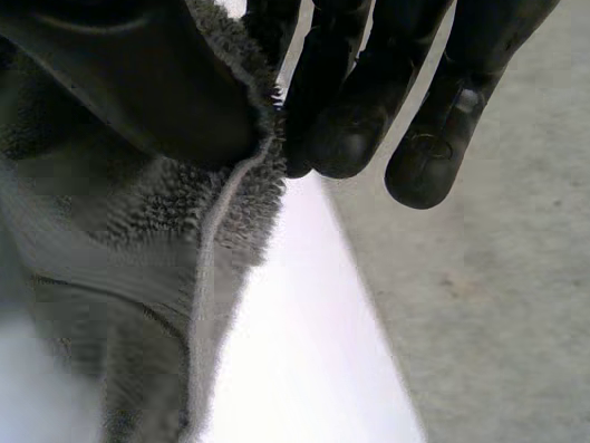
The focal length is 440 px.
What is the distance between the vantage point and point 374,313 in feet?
2.050

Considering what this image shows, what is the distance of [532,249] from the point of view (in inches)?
21.39

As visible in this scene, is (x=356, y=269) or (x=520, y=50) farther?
(x=356, y=269)

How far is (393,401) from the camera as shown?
0.573 meters

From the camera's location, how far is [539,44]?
502mm

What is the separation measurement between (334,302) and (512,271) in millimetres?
233

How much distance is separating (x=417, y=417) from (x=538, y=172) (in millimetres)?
373

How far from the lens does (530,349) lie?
0.566m

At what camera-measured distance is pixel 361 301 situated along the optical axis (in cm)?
59.6

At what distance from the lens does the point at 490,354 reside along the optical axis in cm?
58.5

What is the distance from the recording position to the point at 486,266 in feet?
1.858

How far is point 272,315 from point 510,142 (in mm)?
361

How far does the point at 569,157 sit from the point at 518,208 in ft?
0.258

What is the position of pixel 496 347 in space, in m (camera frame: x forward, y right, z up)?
(0.580, 0.262, -0.163)

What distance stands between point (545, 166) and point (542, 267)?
12.2cm

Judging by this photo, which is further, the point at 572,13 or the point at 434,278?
the point at 434,278

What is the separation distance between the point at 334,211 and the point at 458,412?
1.064 feet

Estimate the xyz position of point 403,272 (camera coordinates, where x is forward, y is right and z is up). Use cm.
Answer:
(60.7, 14.7, -7.0)

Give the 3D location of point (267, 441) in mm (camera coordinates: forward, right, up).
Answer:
(314, -20, -156)

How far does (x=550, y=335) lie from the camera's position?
55.4 cm
